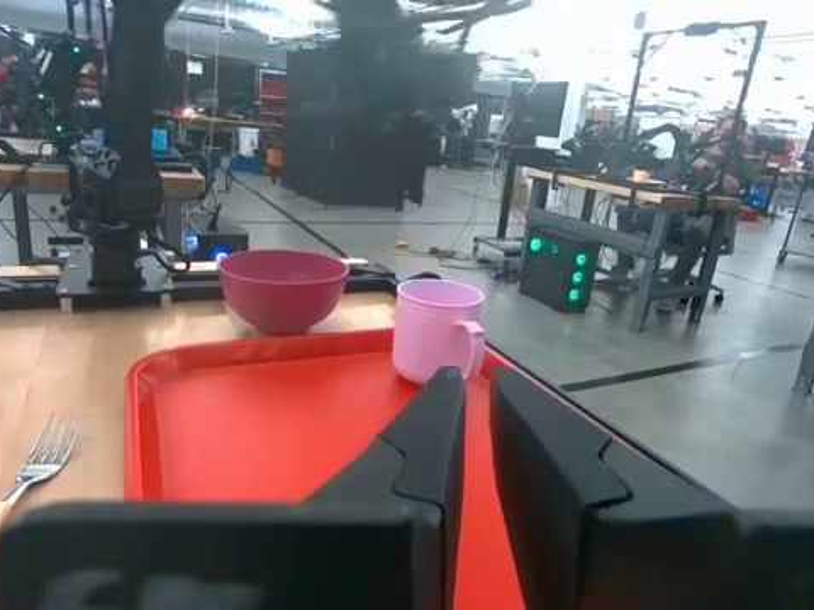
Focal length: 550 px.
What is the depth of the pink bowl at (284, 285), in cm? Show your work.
Physical size ≈ 13.2 cm
Opposite edges: (224, 292), (341, 292)
Size in the image = 341 - 224 = 117 px
Depth = focal length × physical size / size in the image = 550 × 13.2 / 117 = 62.1 cm
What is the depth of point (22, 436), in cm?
40.5
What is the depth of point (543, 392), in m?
0.093
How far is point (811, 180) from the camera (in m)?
5.138
